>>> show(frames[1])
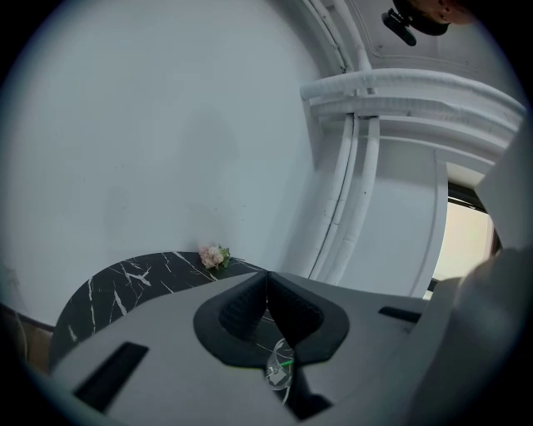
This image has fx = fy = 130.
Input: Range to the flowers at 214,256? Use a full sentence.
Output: The flowers at 214,256 lies at roughly 51.8 cm from the camera.
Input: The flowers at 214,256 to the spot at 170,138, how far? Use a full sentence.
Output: Taking depth into account, the flowers at 214,256 and the spot at 170,138 are 53.3 cm apart.
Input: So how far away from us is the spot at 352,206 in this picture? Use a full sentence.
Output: The spot at 352,206 lies at roughly 77.3 cm from the camera.
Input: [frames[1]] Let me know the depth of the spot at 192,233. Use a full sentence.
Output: The distance from the camera to the spot at 192,233 is 55.9 cm.
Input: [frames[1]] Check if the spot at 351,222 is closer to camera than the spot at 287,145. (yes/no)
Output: Yes.
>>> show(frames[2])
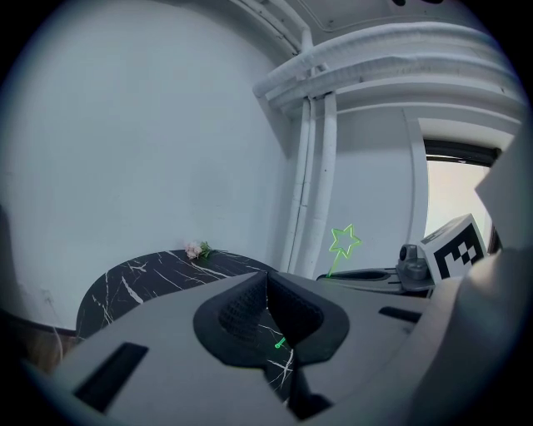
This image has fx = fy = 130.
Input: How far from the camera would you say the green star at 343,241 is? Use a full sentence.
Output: In camera coordinates, the green star at 343,241 has a depth of 90.4 cm.
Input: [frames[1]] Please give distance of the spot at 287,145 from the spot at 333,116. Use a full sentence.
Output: The actual distance between the spot at 287,145 and the spot at 333,116 is close to 71.3 cm.
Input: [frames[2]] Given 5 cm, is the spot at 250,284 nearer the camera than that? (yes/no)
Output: No.
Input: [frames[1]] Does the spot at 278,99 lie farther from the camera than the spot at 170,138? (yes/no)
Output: Yes.
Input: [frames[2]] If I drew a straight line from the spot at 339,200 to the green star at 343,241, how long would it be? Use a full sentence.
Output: The vector from the spot at 339,200 to the green star at 343,241 has a length of 34.0 cm.
